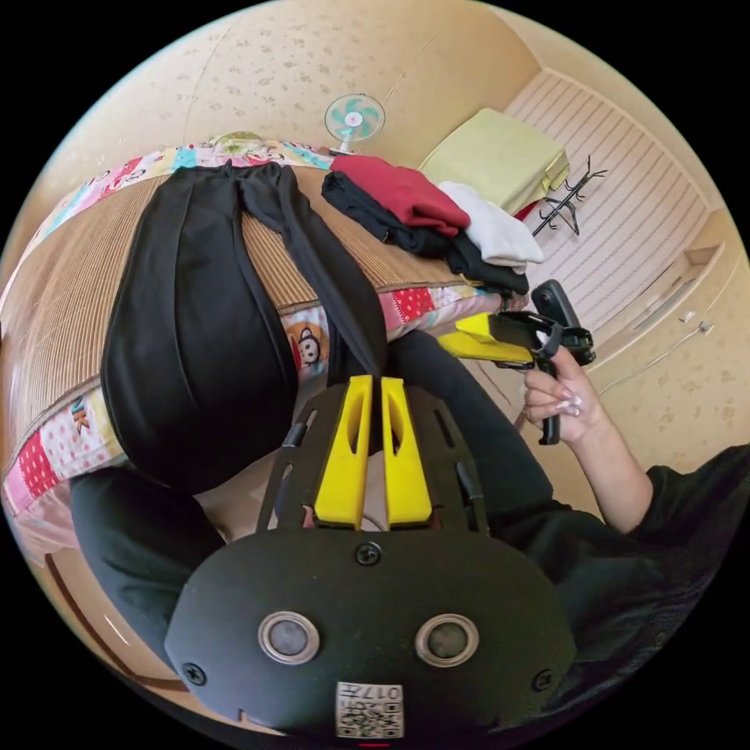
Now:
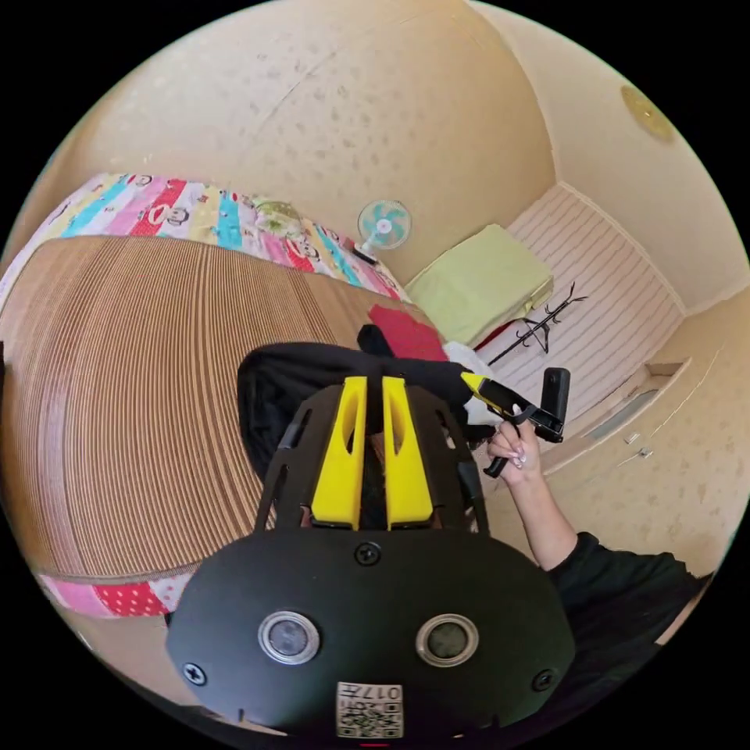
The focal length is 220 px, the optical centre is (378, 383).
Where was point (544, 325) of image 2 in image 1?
[567, 203]
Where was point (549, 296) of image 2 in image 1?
[567, 175]
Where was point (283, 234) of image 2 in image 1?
[243, 152]
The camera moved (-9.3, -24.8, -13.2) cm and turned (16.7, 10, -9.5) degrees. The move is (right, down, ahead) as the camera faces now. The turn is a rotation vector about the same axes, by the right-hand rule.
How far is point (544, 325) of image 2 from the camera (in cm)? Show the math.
Same point in image 1: (567, 203)
Lens distortion: too large to triangulate
Estimated depth ~ 169.2 cm
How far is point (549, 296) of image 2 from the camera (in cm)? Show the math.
Same point in image 1: (567, 175)
Lens distortion: too large to triangulate
Estimated depth ~ 166.4 cm
